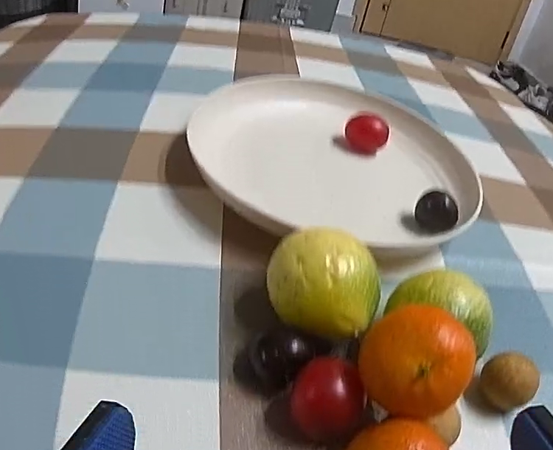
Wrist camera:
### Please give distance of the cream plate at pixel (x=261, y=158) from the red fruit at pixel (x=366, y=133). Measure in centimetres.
8.0 centimetres.

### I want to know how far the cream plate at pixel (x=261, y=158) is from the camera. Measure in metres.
0.303 metres.

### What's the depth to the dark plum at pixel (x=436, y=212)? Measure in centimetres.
26.1 centimetres.

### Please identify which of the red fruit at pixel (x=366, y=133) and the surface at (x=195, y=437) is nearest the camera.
The surface at (x=195, y=437).

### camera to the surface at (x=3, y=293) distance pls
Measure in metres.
0.193 metres.

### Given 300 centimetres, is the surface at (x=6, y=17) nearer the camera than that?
Yes.

